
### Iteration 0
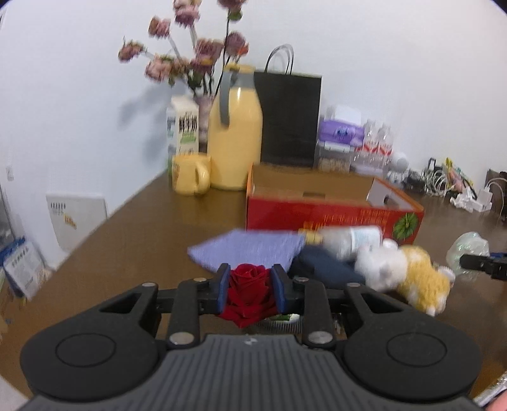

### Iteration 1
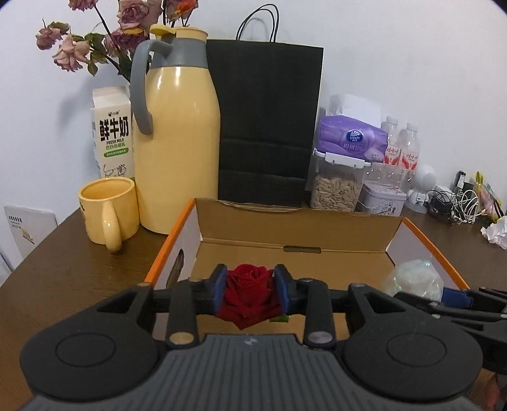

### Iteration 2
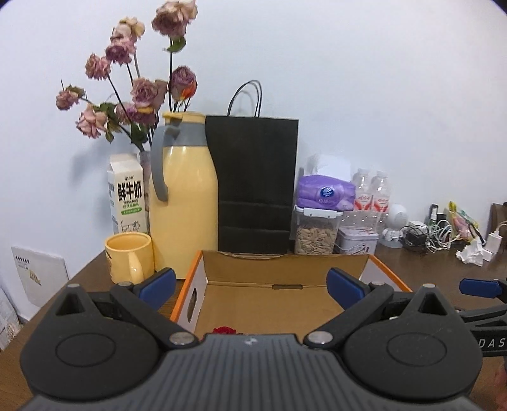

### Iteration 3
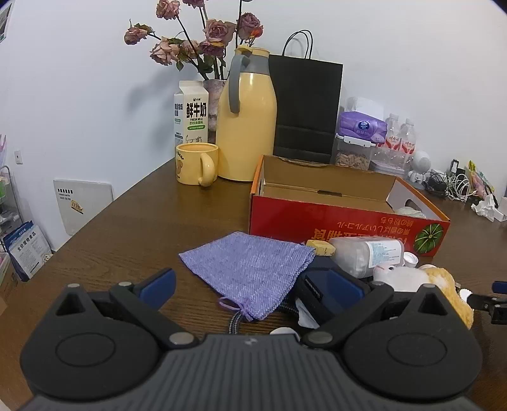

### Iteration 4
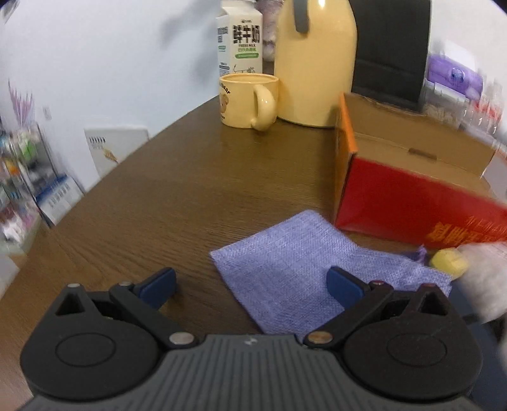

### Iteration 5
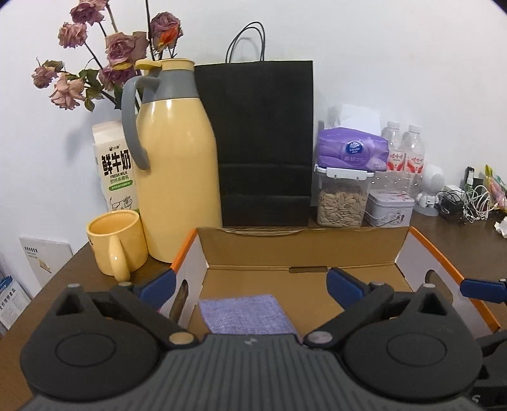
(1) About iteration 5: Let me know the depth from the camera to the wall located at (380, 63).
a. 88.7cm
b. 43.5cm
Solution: b.
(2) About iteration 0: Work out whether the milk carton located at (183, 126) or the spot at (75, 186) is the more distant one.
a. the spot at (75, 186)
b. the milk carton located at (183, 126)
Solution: a.
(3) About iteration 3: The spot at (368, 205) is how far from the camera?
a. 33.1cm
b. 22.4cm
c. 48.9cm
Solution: c.
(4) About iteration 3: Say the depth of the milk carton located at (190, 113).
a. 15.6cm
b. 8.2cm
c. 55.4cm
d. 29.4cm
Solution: c.
